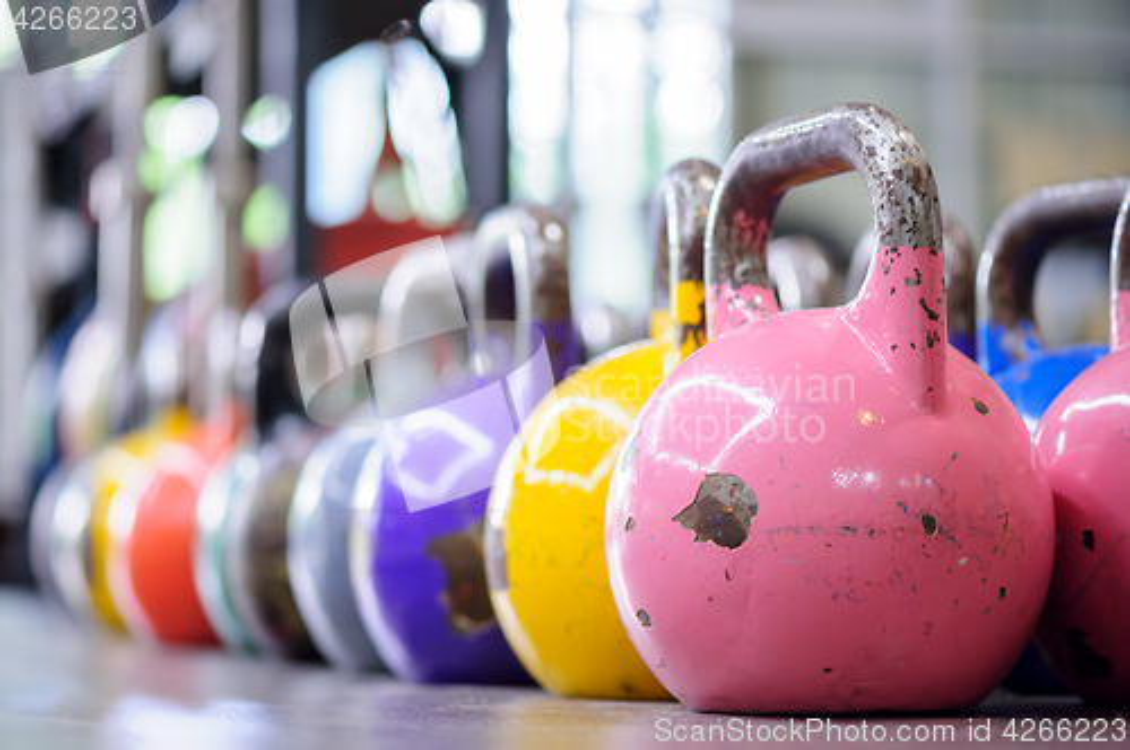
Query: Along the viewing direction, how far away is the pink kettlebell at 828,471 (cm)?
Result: 98.4 cm.
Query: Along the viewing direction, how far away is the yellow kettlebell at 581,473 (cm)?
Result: 114.8 cm.
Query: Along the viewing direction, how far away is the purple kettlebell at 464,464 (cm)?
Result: 126.5 cm.
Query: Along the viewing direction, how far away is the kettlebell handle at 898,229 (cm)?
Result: 101.0 cm.
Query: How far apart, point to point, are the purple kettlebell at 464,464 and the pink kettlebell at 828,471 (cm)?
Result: That's roughly 33.1 cm.
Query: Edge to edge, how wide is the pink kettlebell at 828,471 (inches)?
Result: Around 7.6 in, I'd say.
